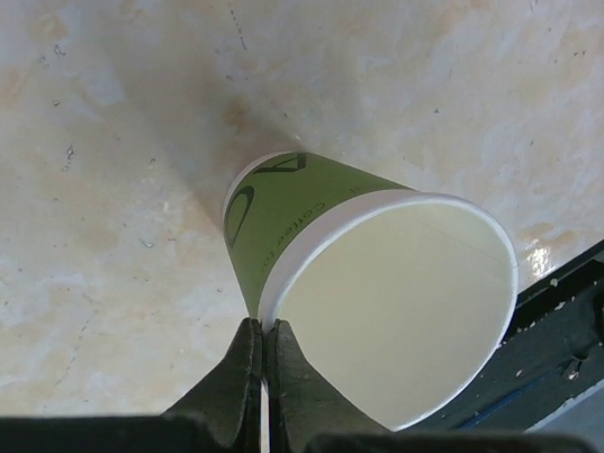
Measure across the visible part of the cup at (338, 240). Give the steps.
Actual size: about 12.6 cm
Endpoints: (249, 165), (485, 362)
Apparent size = sqrt((485 - 249)^2 + (362 - 165)^2) = 307 px
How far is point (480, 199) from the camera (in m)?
0.284
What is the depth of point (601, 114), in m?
0.282
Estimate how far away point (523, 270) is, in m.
0.326
